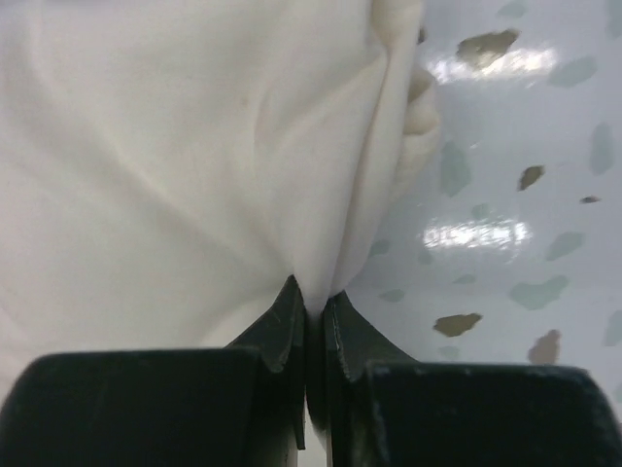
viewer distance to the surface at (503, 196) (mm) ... 143
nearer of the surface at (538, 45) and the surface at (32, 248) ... surface at (538, 45)
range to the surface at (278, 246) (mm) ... 150
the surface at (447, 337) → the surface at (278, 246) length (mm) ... 85
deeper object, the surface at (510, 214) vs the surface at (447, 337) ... surface at (447, 337)
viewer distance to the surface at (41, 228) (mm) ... 172
